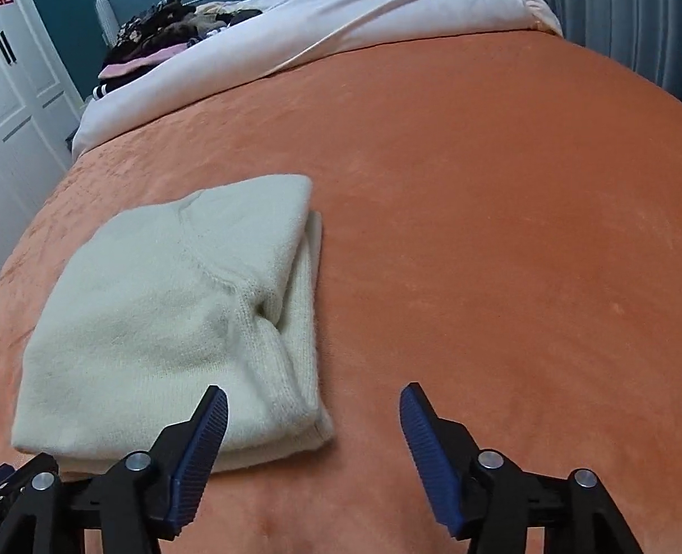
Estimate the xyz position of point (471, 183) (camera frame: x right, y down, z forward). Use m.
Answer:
(0.131, -0.095, 0.322)

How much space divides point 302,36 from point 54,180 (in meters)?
1.39

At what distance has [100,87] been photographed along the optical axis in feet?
2.42

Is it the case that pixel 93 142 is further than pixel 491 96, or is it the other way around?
pixel 93 142

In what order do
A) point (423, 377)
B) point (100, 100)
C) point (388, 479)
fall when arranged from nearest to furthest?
point (388, 479), point (423, 377), point (100, 100)

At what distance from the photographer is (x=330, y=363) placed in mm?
220

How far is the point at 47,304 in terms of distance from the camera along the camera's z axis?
8.17 inches

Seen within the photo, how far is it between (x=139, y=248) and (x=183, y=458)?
21.6 cm

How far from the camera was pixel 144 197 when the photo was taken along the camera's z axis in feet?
1.48

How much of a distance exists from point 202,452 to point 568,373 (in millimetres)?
210

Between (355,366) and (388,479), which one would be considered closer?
(388,479)

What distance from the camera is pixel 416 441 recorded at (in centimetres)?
9.4

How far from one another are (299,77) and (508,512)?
2.710 ft

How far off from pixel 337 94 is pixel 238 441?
22.77 inches

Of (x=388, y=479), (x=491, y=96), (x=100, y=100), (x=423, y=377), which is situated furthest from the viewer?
(x=100, y=100)

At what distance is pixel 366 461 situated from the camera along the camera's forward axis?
174 millimetres

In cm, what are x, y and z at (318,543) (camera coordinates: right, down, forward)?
(-0.9, 14.0, 14.5)

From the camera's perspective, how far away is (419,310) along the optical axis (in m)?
0.23

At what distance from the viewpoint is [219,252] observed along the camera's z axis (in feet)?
0.70

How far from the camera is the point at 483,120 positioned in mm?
416

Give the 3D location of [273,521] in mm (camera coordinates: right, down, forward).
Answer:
(-35, 135, 155)

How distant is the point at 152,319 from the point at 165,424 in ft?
0.23

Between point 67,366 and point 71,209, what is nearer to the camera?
point 67,366
